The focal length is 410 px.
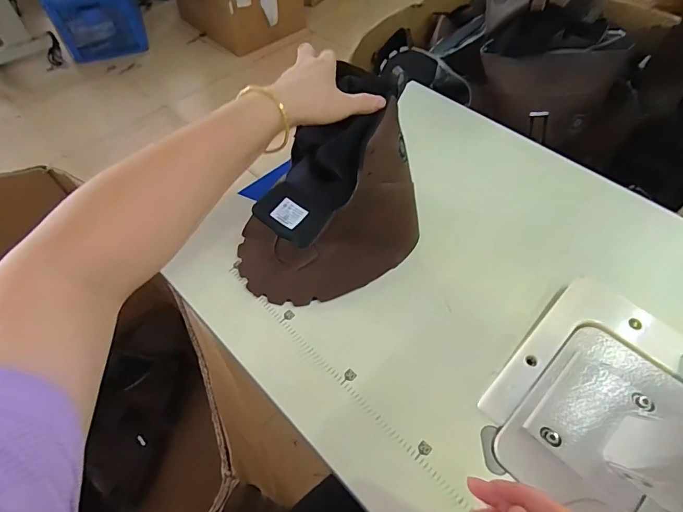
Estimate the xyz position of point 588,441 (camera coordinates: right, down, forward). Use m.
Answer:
(0.226, 0.170, 0.372)

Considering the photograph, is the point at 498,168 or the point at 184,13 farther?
the point at 184,13

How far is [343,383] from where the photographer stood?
42.6cm

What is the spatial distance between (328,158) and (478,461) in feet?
1.109

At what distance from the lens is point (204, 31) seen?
235.9cm

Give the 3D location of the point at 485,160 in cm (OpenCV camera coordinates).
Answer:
(23.8, -15.8, 67.2)

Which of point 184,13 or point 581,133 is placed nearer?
point 581,133

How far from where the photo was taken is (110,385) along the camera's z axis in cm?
94.7

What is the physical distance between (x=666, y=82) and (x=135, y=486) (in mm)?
1363

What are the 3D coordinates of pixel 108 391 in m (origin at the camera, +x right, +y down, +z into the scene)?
(-0.541, 0.316, 0.945)

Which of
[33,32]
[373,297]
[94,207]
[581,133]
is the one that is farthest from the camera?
[33,32]

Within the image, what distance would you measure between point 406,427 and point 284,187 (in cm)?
29.0

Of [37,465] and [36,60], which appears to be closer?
[37,465]

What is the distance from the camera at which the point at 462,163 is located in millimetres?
693

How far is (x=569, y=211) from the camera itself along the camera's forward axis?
1.997ft

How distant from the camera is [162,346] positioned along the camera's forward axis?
101.7cm

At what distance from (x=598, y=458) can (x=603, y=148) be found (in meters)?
0.556

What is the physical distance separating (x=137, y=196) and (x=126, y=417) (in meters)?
0.908

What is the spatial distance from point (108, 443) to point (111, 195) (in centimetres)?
91.7

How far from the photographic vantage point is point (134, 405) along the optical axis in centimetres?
98.2

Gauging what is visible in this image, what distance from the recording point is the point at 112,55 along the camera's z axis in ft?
7.467

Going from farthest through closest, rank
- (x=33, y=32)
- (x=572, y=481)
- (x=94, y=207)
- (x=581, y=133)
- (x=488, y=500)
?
(x=33, y=32)
(x=581, y=133)
(x=572, y=481)
(x=488, y=500)
(x=94, y=207)

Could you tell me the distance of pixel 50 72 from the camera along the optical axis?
2.203 m
